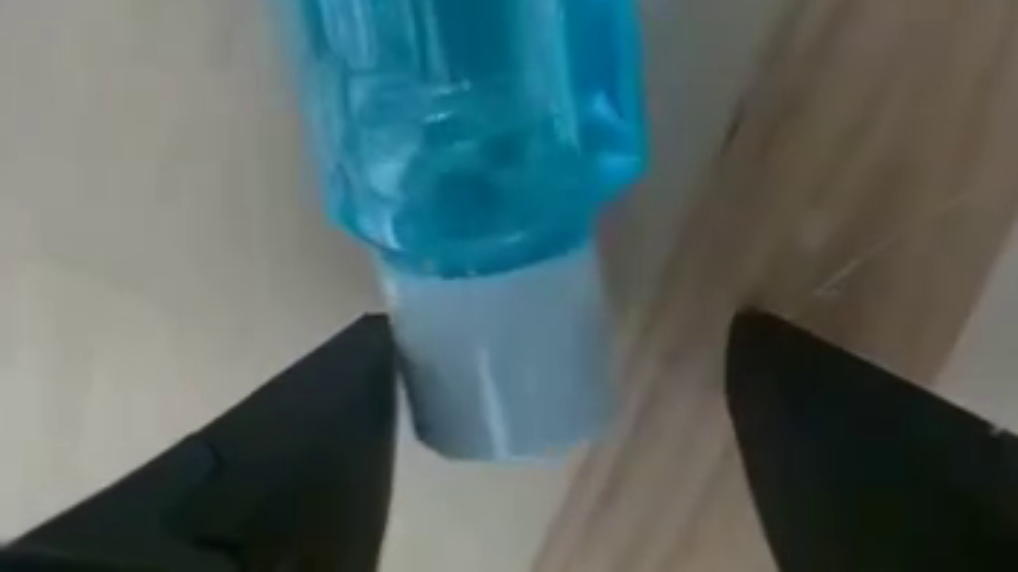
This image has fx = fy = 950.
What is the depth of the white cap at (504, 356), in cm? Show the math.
Physical size ~ 2.0 cm
Endpoints: (404, 368), (607, 345)
Apparent size = sqrt((607 - 404)**2 + (368 - 345)**2) = 204 px
Distance = focal length * physical size / apparent size = 950 * 2.0 / 204 = 9.3 cm
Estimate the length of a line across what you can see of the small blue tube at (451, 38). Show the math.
Physical size ~ 3.0 cm
Endpoints: (294, 63), (632, 11)
Apparent size = sqrt((632 - 294)**2 + (63 - 11)**2) = 342 px
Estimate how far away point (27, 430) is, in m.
0.117
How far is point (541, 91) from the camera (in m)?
0.080
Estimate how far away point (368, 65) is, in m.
0.079
